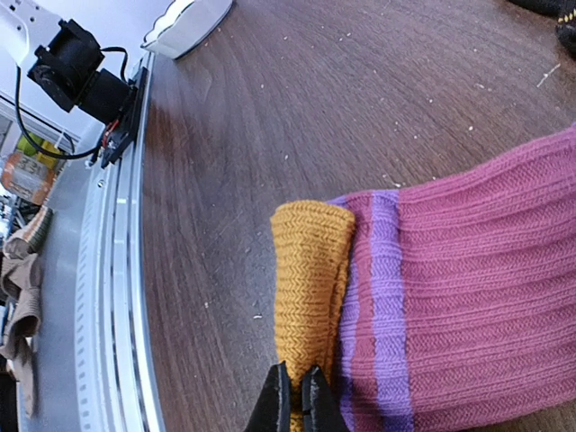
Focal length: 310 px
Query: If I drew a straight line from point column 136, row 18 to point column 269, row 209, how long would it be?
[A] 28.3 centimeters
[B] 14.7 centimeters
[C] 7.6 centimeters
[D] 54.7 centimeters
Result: D
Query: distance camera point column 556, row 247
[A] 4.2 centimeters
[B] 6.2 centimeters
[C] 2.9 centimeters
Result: B
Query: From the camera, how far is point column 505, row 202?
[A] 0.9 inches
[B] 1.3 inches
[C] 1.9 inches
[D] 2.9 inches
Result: D
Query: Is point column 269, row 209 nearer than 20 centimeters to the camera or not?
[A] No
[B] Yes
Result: B
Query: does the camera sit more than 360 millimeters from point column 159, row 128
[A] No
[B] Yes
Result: A
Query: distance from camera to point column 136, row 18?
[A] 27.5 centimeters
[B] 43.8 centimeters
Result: B
